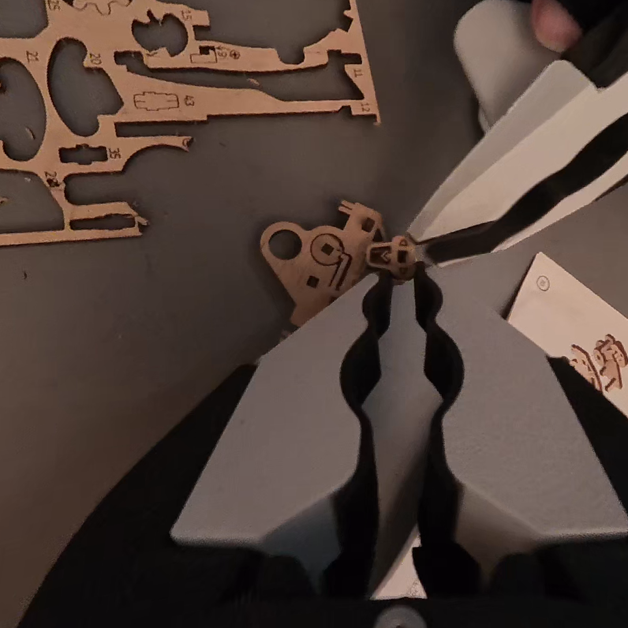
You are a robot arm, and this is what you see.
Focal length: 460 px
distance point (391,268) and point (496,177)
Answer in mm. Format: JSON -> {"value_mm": 42}
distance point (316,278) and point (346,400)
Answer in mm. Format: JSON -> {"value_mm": 76}
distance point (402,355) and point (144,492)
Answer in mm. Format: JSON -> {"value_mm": 107}
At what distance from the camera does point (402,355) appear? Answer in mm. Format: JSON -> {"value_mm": 166}
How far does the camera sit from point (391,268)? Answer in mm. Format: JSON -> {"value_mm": 147}
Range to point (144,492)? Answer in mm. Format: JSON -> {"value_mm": 77}
